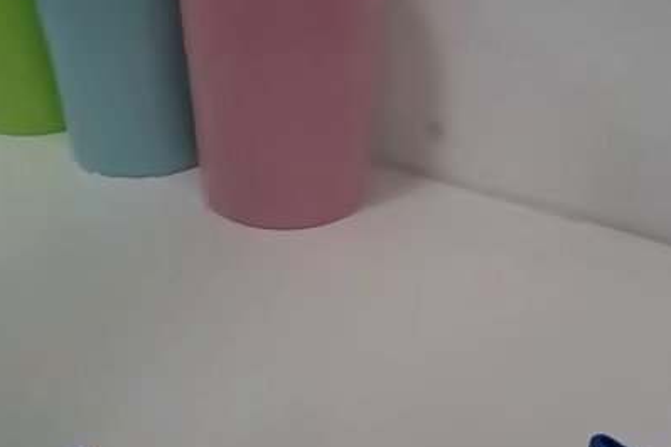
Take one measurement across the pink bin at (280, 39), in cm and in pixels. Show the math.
Actual size ≈ 14.2 cm
Edges: (189, 69), (375, 69)
Size in pixels = 375 - 189 = 186 px
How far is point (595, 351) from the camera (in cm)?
42.5
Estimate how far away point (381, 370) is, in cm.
40.7
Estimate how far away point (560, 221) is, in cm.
56.6
